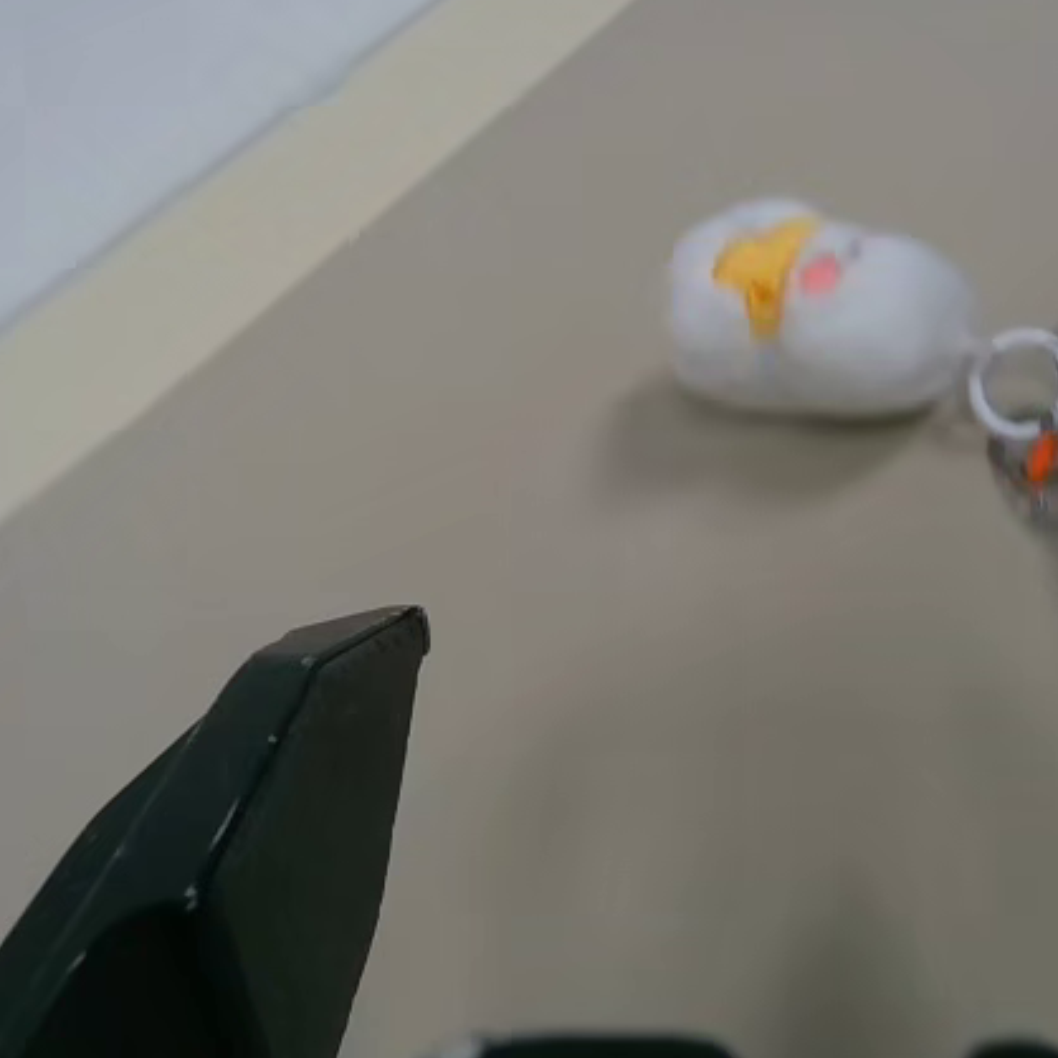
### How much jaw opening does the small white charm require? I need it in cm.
3.9cm

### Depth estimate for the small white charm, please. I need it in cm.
18.7cm

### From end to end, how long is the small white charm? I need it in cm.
6.1cm

